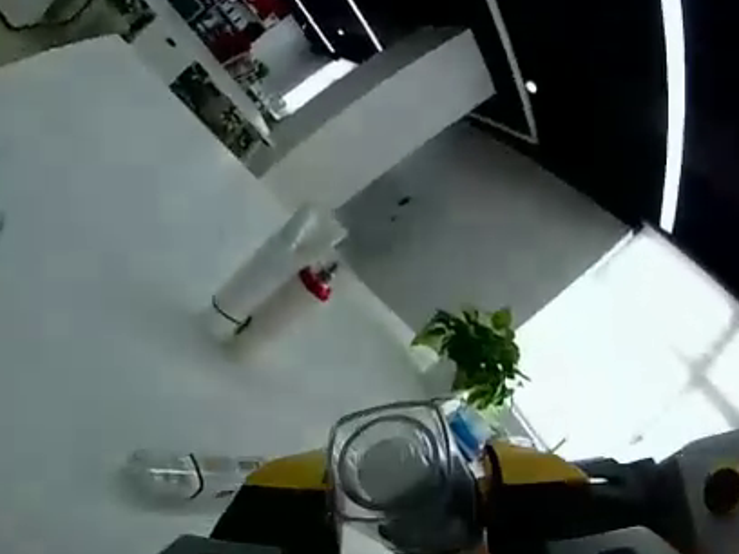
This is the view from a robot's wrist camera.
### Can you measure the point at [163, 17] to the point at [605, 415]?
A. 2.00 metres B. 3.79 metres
B

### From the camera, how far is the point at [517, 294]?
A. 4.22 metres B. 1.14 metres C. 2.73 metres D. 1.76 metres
C

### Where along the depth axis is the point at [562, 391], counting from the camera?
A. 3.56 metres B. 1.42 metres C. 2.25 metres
C

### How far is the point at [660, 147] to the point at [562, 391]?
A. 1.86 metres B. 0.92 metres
A

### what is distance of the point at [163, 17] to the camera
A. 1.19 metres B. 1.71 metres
B

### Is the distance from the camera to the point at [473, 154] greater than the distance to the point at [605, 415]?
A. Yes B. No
A

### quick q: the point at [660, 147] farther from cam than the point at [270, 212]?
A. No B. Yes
B

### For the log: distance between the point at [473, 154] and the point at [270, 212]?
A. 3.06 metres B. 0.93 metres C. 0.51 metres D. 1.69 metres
A

